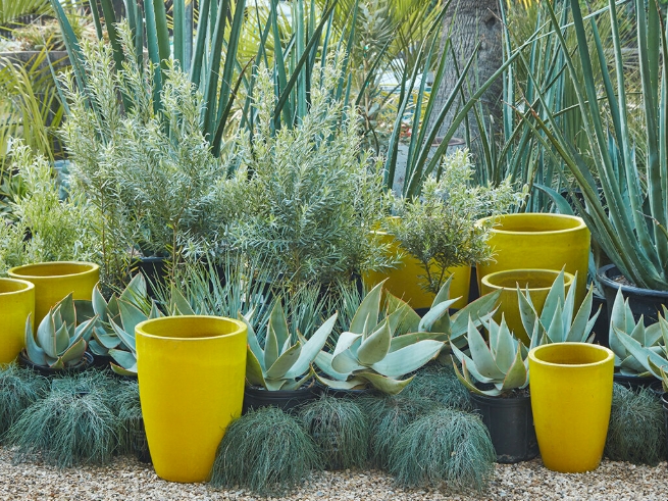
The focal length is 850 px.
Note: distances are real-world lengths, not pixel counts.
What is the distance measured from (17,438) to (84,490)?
364mm

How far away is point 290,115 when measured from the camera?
3.70 meters

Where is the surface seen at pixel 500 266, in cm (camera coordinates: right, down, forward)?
(63, 6, 323)

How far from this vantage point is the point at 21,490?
2274mm

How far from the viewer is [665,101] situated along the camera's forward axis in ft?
9.35

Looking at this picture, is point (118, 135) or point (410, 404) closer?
point (410, 404)

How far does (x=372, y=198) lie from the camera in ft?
9.78

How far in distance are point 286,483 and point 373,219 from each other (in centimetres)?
113

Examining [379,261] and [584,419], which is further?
[379,261]

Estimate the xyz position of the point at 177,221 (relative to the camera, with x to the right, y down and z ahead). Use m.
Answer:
(-0.54, -0.10, 2.91)

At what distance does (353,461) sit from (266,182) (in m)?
0.98

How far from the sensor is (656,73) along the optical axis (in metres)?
2.96

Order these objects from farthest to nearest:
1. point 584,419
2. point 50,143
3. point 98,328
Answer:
point 50,143 → point 98,328 → point 584,419

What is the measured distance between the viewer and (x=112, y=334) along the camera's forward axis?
2.81 metres

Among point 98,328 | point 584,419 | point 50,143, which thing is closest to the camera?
point 584,419

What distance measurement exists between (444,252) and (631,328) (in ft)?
2.21

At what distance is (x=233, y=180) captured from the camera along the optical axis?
2960 mm

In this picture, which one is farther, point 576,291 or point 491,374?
point 576,291

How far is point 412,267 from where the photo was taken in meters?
3.29

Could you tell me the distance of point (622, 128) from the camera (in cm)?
306

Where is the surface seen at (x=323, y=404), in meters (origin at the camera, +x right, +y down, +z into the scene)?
(-0.03, 0.43, 2.38)

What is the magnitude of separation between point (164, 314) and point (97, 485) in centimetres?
75

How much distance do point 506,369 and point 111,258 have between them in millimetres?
1606
